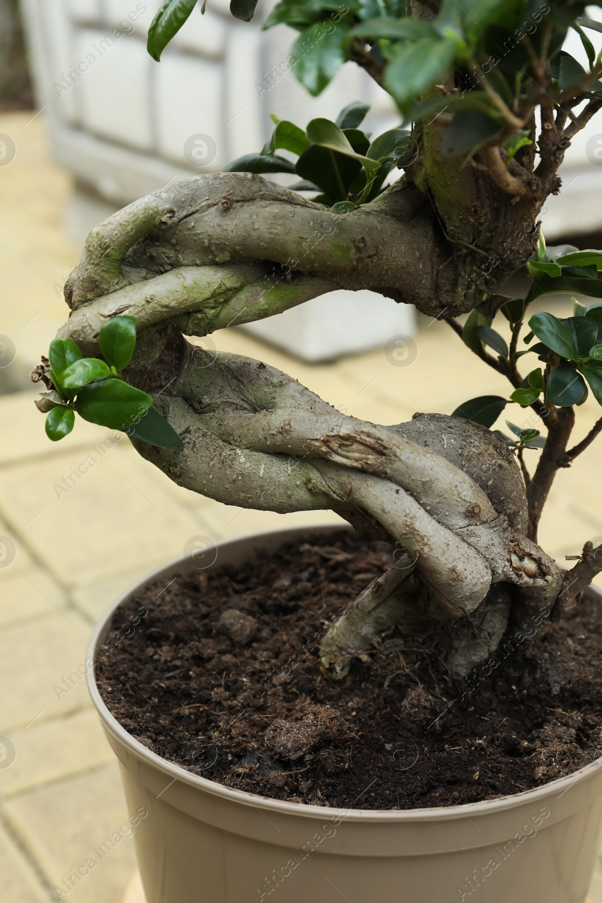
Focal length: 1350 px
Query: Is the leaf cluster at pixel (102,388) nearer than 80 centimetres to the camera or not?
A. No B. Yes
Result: B.
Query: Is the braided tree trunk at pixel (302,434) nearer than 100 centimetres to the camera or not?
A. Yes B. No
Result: A.
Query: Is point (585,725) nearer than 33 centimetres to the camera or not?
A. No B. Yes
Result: A.
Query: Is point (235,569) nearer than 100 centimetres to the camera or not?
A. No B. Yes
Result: B.
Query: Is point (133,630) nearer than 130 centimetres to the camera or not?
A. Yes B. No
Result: A.
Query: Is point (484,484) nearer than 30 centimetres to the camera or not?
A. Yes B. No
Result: B.
